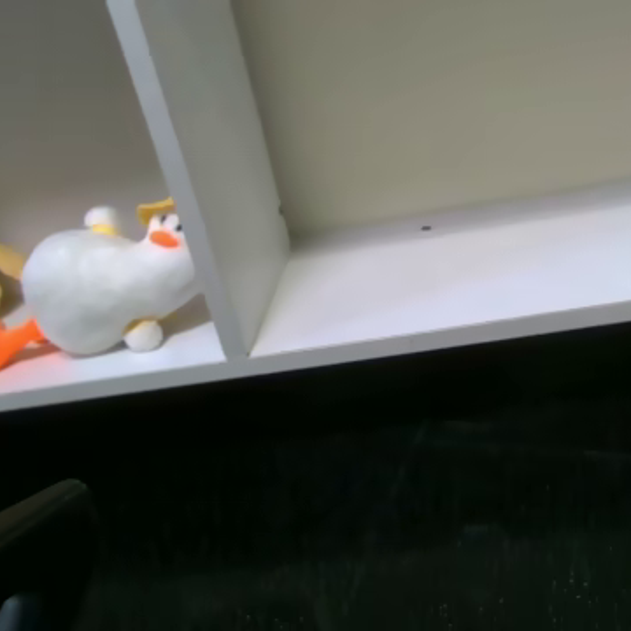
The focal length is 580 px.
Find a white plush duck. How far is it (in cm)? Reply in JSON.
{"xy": [106, 283], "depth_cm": 32.8}
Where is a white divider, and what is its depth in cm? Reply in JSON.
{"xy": [176, 34], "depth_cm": 28.1}
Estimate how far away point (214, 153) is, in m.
0.312
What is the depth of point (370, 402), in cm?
41.4
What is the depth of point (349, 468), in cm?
35.9
